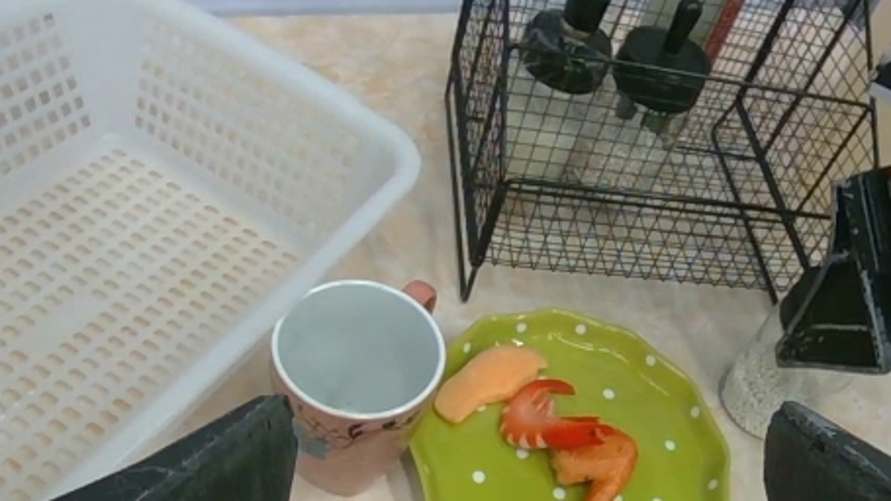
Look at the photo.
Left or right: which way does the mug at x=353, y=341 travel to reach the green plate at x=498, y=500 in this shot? right
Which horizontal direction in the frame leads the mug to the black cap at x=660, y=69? right
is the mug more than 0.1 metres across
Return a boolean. false
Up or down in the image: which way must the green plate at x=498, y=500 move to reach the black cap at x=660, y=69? up
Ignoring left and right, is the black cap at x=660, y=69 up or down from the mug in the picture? up
